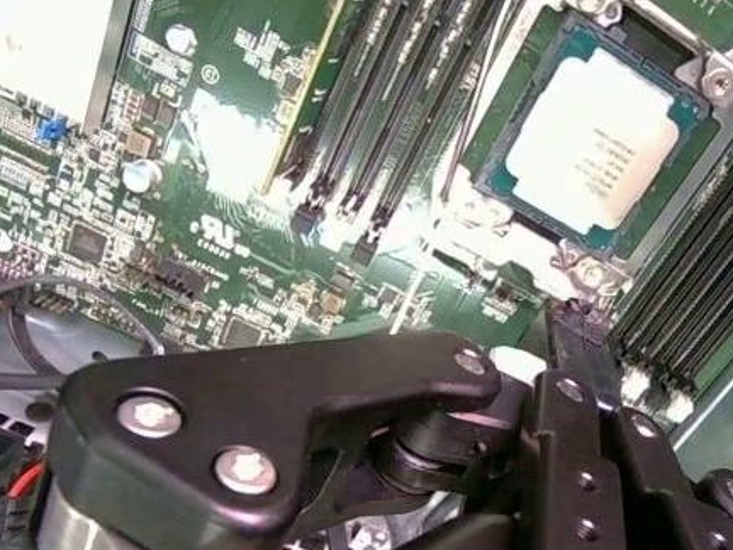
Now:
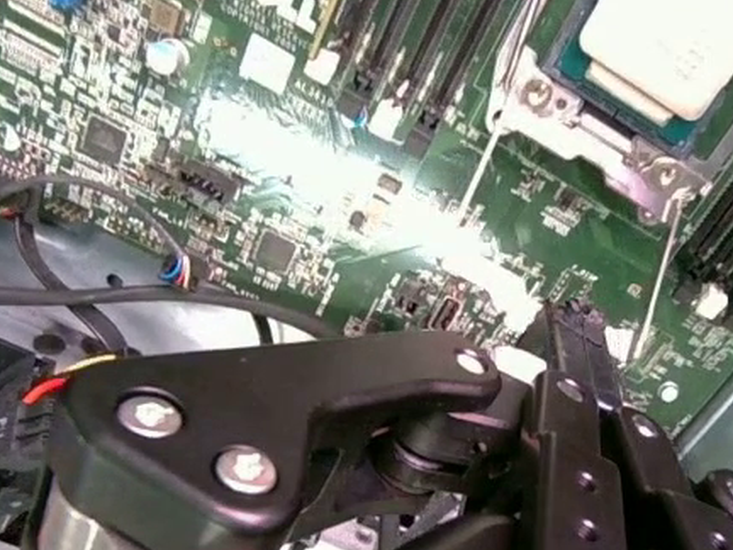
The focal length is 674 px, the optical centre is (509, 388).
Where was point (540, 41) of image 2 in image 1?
[472, 161]
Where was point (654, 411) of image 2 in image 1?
hidden
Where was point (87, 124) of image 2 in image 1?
[72, 230]
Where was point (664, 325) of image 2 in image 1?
hidden
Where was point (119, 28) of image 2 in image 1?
[99, 150]
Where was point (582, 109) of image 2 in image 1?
[512, 219]
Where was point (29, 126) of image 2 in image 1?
[20, 231]
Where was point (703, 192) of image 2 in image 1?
[625, 287]
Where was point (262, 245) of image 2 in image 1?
[230, 331]
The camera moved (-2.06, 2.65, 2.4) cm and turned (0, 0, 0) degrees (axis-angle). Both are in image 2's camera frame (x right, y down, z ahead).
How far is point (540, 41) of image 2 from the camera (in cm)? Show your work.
Same point in image 1: (472, 161)
Lens distortion: small
Corrected for the turn = (472, 161) rotated by (0, 0, 0) degrees = (472, 161)
Shift in y = 161 - 41 = 120 px
Pixels from centre = 161 - 388 = -227 px
Depth = (focal length * move down - pixels from centre * move ahead) / shift = (674 * 2.65 - (-227) * 2.4) / 120 = (1786.1 - (-544.8)) / 120 = 2330.9 / 120 = 19.4 cm
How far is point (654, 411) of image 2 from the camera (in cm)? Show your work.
Same point in image 1: hidden, so can't triangulate
Depth ≈ 25.8 cm
